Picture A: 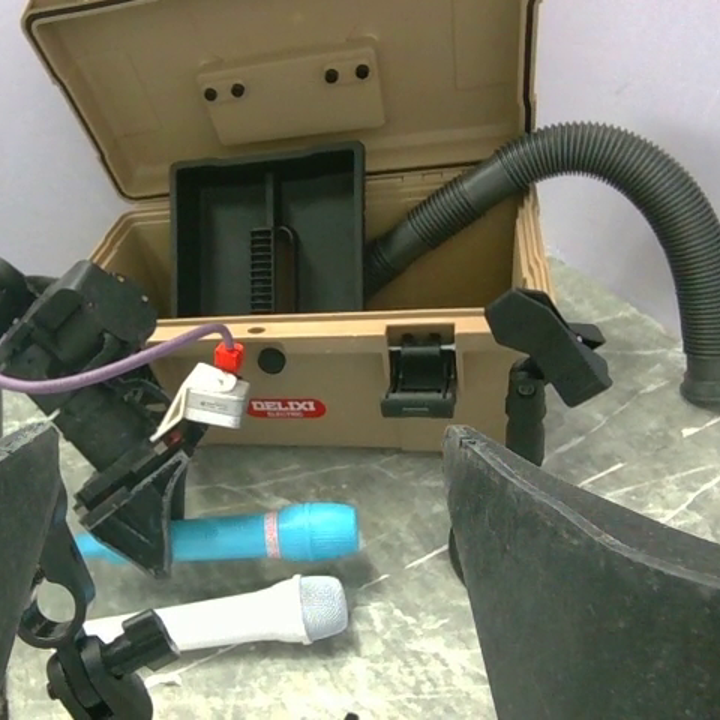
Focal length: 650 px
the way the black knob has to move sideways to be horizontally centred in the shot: right.
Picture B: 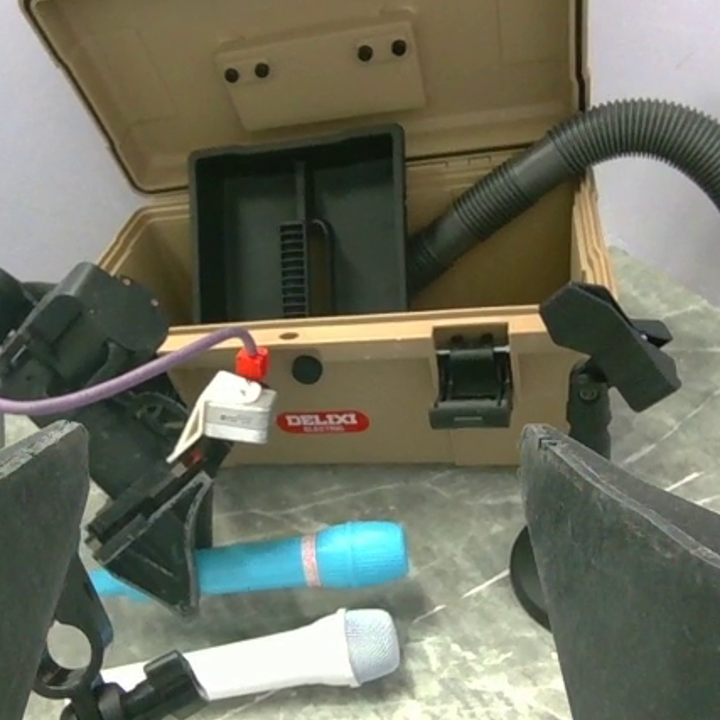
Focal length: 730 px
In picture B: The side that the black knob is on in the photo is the left.
